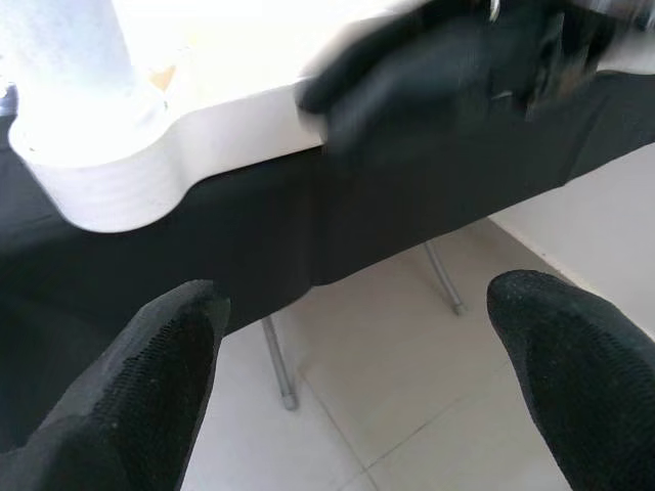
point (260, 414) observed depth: 83 centimetres
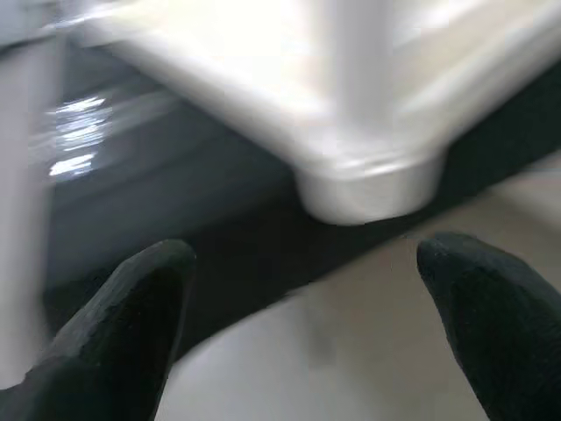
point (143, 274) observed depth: 8 centimetres
